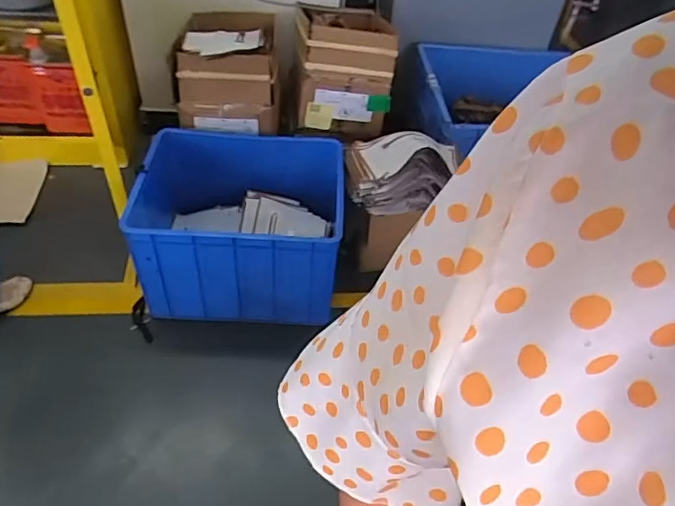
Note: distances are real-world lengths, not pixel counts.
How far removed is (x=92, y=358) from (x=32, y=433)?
0.24 m

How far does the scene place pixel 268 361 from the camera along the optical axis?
62.57 inches

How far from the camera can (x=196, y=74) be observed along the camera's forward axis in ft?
5.11

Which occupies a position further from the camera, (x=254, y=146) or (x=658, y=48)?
(x=254, y=146)

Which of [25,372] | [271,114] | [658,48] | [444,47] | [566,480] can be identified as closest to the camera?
[658,48]

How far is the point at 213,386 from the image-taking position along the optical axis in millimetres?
1540

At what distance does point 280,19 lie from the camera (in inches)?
67.71

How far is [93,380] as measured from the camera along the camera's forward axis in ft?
4.85

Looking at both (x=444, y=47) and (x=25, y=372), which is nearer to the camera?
(x=25, y=372)

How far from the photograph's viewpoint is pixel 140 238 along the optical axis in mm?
1332

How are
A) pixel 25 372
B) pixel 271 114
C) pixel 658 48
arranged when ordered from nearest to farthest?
pixel 658 48
pixel 25 372
pixel 271 114

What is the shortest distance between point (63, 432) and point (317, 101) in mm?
1234

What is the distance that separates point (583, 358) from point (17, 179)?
7.002 feet

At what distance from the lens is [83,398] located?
4.786 feet

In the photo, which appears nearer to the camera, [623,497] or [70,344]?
[623,497]

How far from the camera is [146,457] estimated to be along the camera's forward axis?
134.0 cm

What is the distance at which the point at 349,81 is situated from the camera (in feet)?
5.48

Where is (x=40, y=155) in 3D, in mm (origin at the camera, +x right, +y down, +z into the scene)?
(-1092, -357, 1908)

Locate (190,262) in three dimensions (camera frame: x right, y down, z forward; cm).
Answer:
(-40.0, 2.6, 141.5)

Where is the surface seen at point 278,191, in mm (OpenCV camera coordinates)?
(-197, -207, 1745)

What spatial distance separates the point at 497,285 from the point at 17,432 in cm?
160.4

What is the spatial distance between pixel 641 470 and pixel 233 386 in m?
1.46
